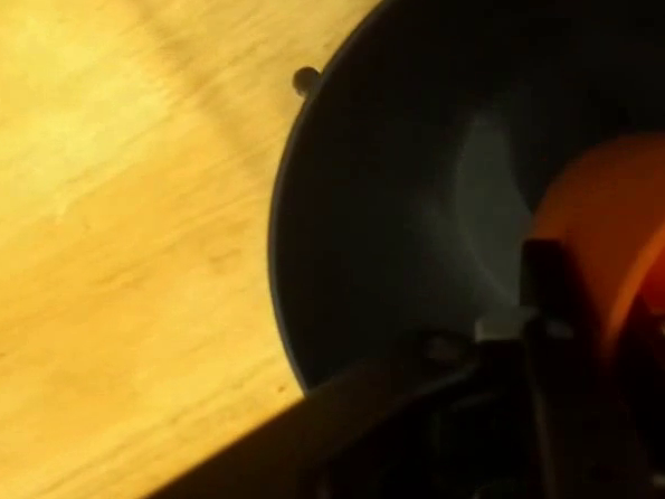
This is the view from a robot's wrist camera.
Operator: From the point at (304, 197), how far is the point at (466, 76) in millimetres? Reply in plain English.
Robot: approx 57 millimeters
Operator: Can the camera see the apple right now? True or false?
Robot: false
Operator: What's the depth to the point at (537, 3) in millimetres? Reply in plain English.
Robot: Maybe 201 millimeters.
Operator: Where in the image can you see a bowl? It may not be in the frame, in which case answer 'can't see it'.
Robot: (399, 172)
